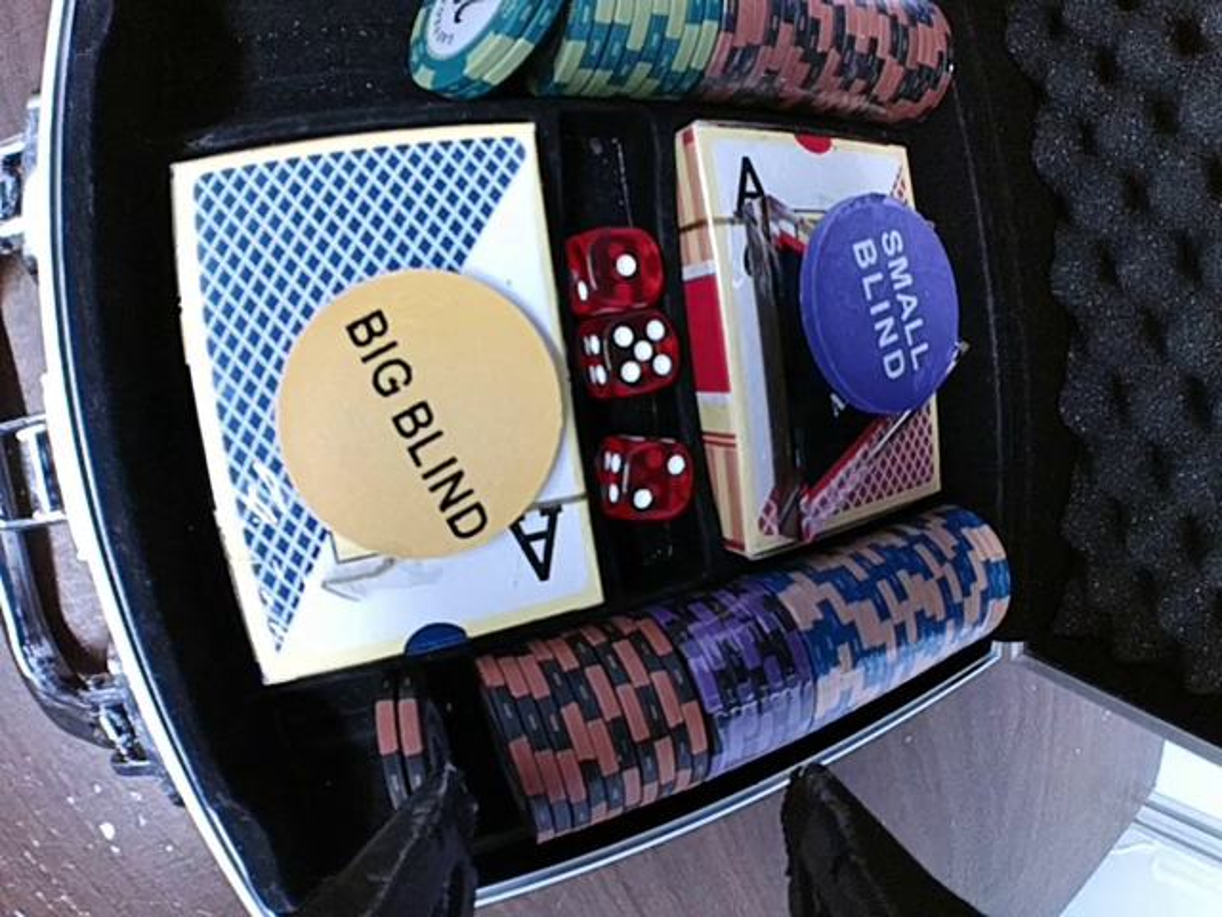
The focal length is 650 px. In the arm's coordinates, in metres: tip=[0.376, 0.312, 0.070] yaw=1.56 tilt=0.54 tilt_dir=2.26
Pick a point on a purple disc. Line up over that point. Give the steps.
Purple disc: at (881, 297)
Spot straight below the gripper: (602, 768)
Gap right in the image ≈ 0.063 m
Gap up in the image ≈ 0.084 m
Image right, in the arm's axes = (cos(yaw), sin(yaw)) = (cos(1.56), sin(1.56)) = (0.011, 1.000)
Image up, in the arm's axes = (-sin(yaw), cos(yaw)) = (-1.000, 0.011)
Move = gap right × image right + gap up × image up = 0.063 × (0.011, 1.000) + 0.084 × (-1.000, 0.011) = (-0.083, 0.064) m
Goal = tip + move = (0.376, 0.312) + (-0.083, 0.064) = (0.293, 0.376) m
Length of the move = √((-0.083)² + 0.064²) = 0.105 m
Lined up already (within 0.02 m)? 0.105 ≥ 0.02, so no
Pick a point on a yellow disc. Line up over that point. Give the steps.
Yellow disc: at (422, 405)
Spot straight below the gripper: (602, 768)
Gap right in the image ≈ -0.025 m
Gap up in the image ≈ 0.063 m
Image right, in the arm's axes = (cos(yaw), sin(yaw)) = (cos(1.56), sin(1.56)) = (0.011, 1.000)
Image up, in the arm's axes = (-sin(yaw), cos(yaw)) = (-1.000, 0.011)
Move = gap right × image right + gap up × image up = -0.025 × (0.011, 1.000) + 0.063 × (-1.000, 0.011) = (-0.063, -0.024) m
Goal = tip + move = (0.376, 0.312) + (-0.063, -0.024) = (0.313, 0.288) m
Length of the move = √((-0.063)² + (-0.024)²) = 0.067 m
Lined up already (within 0.02 m)? 0.067 ≥ 0.02, so no
